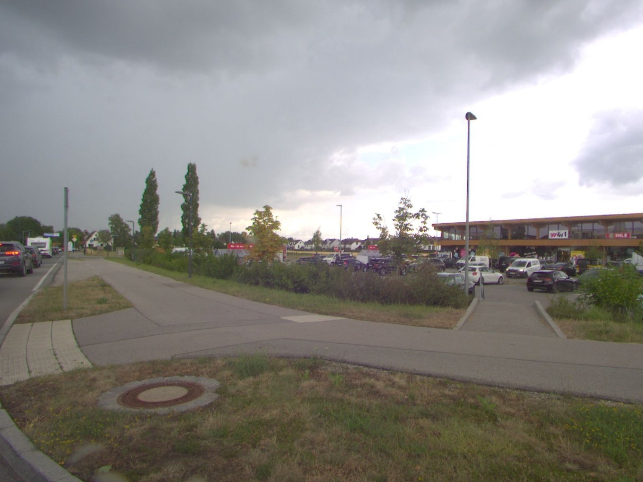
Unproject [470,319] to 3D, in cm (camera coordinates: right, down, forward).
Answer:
(337, 171, 909)

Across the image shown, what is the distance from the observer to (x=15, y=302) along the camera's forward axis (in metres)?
11.2

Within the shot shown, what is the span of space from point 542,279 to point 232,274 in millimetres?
19489

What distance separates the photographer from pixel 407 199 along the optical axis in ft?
53.3

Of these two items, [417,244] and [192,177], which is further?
[192,177]

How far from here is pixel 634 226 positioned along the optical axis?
197ft

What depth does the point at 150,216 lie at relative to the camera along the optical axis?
7656cm

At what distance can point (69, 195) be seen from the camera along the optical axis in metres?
9.45

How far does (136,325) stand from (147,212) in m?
74.9

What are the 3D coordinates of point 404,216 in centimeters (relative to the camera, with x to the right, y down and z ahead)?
(331, -92, 1619)

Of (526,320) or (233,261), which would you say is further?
(233,261)

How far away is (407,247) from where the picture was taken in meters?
16.1

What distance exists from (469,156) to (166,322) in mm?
14276

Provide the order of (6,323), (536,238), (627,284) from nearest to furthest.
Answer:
(6,323) < (627,284) < (536,238)

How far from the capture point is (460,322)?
834 cm

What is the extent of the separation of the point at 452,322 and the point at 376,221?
7.79 metres

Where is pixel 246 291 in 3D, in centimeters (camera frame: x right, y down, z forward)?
(-242, 160, 1361)

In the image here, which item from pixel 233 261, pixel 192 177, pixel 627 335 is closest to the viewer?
pixel 627 335

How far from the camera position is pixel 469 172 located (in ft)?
57.5

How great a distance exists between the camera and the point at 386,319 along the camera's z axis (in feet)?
28.3

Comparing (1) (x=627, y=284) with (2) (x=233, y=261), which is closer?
(1) (x=627, y=284)

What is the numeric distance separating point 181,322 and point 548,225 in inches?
3036

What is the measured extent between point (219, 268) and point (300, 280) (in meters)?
10.9
